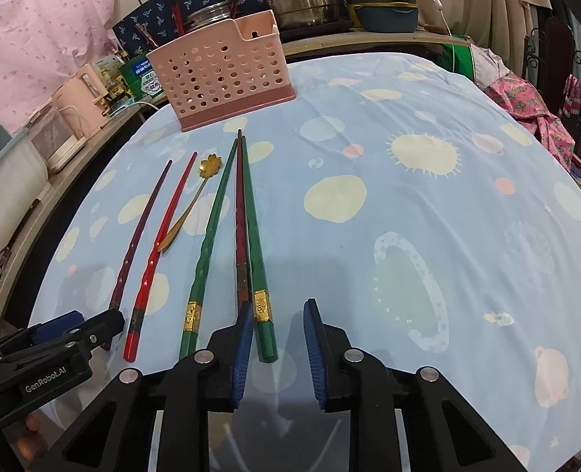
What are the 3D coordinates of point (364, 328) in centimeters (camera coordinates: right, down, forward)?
(3.8, 4.6, 11.7)

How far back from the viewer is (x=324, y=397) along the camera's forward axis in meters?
0.062

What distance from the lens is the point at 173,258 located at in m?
0.180

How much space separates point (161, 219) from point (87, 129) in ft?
2.395

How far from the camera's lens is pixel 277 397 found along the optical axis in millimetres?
103

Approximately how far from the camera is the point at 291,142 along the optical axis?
238 millimetres

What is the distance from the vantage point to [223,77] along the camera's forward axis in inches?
11.53

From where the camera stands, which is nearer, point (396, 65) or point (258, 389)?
point (258, 389)

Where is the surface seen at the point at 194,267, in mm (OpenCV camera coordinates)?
(-68, 22, 169)

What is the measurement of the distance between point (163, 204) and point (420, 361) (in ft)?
0.829

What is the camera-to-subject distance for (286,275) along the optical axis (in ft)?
0.484

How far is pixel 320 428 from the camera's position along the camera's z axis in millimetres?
89

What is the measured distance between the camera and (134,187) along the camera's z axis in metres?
0.280

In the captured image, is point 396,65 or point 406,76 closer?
point 406,76

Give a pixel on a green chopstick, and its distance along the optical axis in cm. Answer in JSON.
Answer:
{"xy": [255, 250], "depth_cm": 15.9}

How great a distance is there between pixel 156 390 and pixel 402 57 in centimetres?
63.2

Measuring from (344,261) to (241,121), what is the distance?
0.815 ft

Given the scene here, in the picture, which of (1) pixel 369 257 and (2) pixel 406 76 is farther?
(2) pixel 406 76
